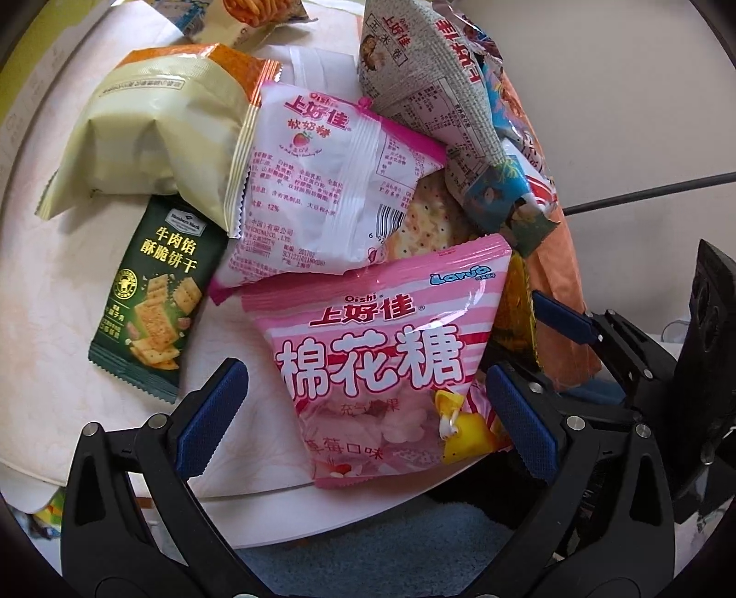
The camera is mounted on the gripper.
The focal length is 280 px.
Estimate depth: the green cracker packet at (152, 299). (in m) 0.106
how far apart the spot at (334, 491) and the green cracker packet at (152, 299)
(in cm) 14.3
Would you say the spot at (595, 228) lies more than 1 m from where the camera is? No.
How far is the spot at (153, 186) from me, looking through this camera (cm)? 11.0
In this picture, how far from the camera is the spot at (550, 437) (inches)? 2.6
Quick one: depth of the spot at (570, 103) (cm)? 52.3
